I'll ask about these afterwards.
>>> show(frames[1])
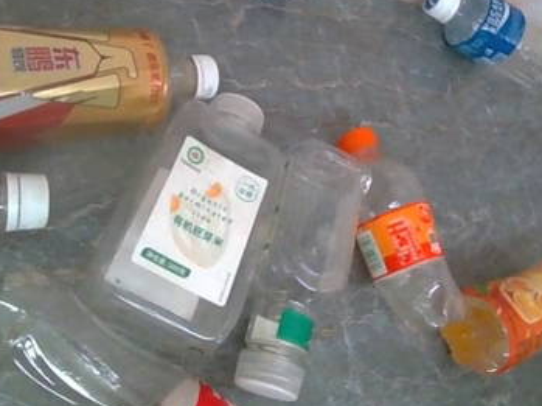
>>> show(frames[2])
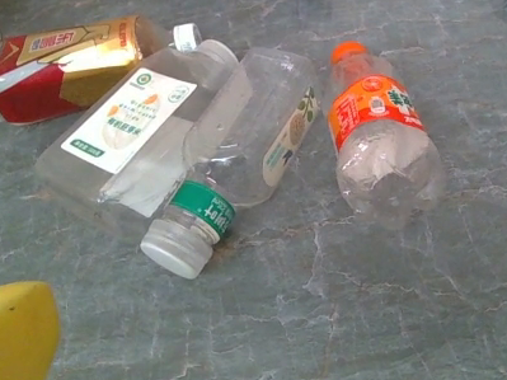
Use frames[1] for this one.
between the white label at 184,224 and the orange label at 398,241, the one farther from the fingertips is the orange label.
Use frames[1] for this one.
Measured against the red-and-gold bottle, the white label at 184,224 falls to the right in the image.
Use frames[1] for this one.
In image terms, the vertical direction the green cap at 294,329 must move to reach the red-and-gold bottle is up.
